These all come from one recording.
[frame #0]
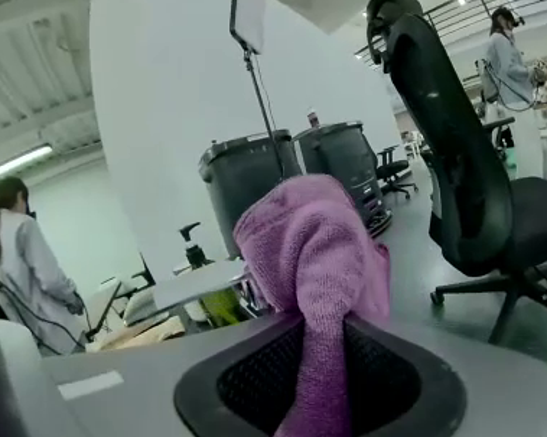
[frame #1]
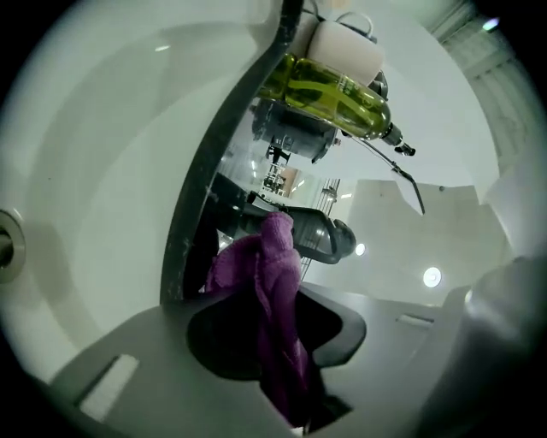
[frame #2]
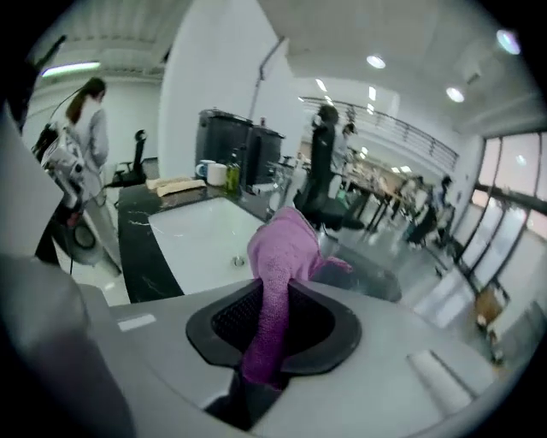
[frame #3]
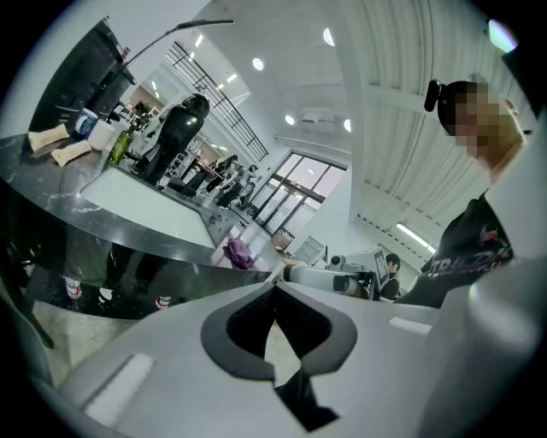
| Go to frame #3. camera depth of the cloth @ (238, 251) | 0.492m |
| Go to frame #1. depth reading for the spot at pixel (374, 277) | 3.583m |
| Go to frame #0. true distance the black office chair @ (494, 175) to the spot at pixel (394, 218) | 1.773m |
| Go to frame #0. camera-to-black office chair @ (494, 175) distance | 0.309m |
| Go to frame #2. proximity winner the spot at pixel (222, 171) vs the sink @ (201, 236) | the sink @ (201, 236) |
